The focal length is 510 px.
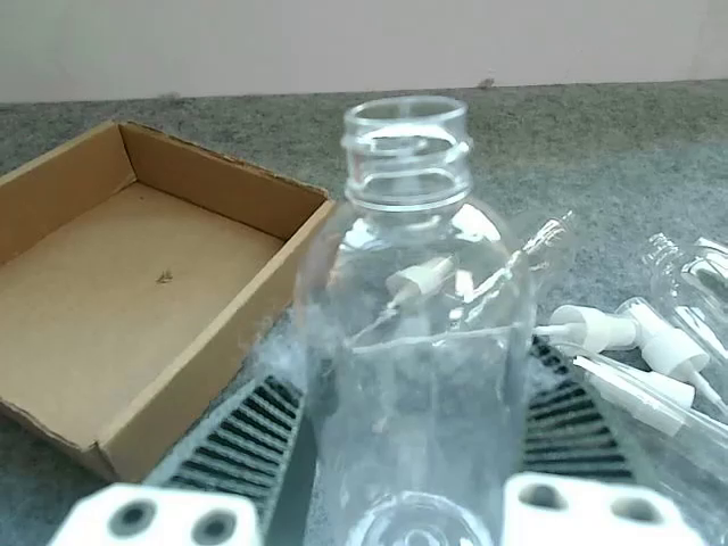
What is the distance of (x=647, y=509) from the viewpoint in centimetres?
7.4

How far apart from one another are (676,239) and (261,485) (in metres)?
0.316

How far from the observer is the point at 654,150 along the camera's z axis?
15.48 inches

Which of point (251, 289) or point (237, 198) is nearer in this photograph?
point (251, 289)

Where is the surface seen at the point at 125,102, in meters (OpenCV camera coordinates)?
(-0.185, -0.132, 0.403)

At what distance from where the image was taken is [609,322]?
0.247m

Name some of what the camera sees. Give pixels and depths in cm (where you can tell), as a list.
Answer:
- empty box (137, 296): 26.3 cm
- bottle (415, 331)

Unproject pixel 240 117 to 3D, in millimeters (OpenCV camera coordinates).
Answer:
(-94, -118, 395)

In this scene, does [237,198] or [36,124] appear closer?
[237,198]

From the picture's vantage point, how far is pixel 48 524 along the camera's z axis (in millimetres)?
185

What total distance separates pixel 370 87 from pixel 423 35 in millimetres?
58

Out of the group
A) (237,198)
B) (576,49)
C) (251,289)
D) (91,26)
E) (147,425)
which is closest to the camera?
(147,425)

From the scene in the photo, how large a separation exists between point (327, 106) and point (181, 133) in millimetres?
116

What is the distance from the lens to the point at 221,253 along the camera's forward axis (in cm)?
28.7

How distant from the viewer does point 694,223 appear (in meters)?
0.333

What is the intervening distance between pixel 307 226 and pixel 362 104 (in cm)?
21.1

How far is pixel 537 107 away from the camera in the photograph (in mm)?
433

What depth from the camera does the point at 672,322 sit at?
270mm
